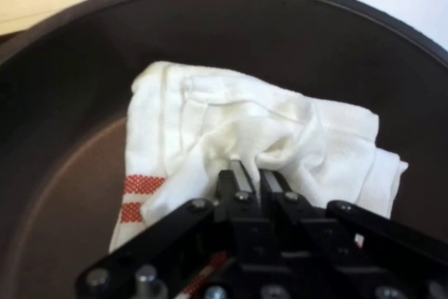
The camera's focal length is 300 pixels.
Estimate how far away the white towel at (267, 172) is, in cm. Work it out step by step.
Physical size ≈ 14.0 cm
Edge pixels: (125, 154), (396, 190)
Size in pixels = √((396 − 125)² + (190 − 154)²) = 273 px
Depth = focal length × physical size / size in pixels = 300 × 14.0 / 273 = 15.4 cm
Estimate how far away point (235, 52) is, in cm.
16.4
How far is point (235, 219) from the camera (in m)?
0.102
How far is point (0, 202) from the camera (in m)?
0.168
